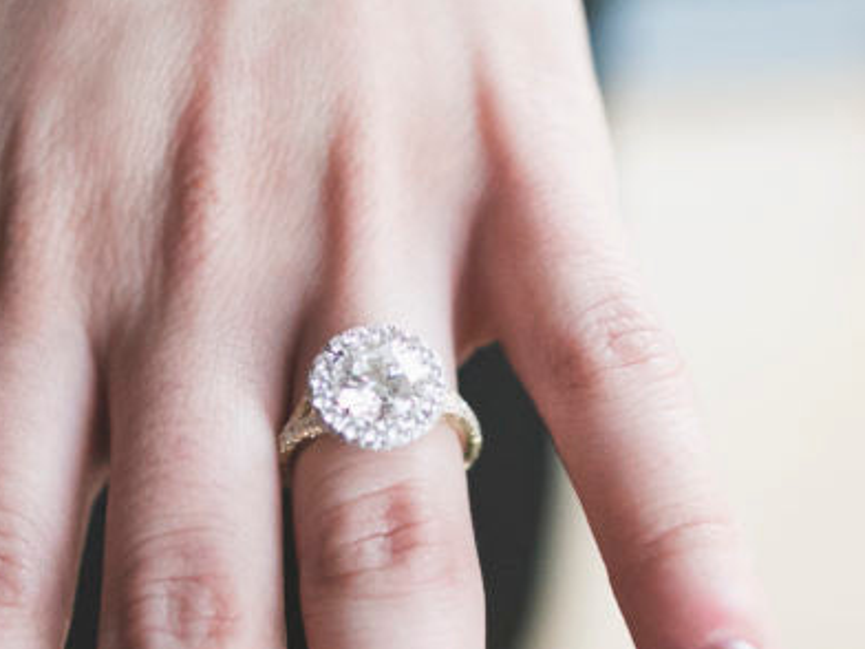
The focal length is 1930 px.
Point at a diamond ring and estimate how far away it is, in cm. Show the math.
Location: (378, 396)
Edge pixels: (301, 396), (468, 405)
Size in pixels = √((468 - 301)² + (405 - 396)²) = 167 px
Real size ≈ 1.7 cm
Distance = focal length · real size / size in pixels = 1930 · 1.7 / 167 = 19.6 cm
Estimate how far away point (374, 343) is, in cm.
19.8
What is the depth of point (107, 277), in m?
0.209
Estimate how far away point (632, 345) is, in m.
0.196
